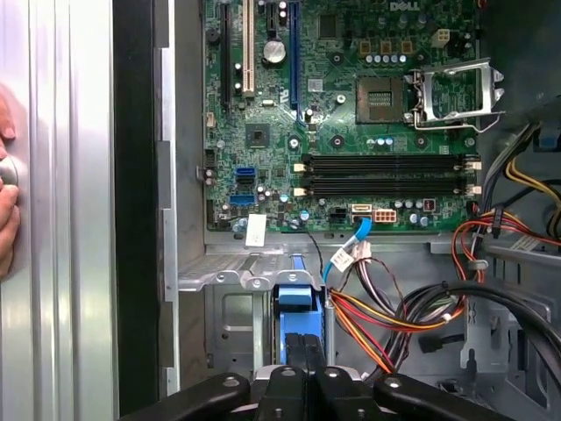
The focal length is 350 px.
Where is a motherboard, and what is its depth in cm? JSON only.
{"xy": [316, 145], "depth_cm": 31.2}
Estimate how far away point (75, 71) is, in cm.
33.4
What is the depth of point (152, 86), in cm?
15.8
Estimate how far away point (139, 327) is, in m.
0.16
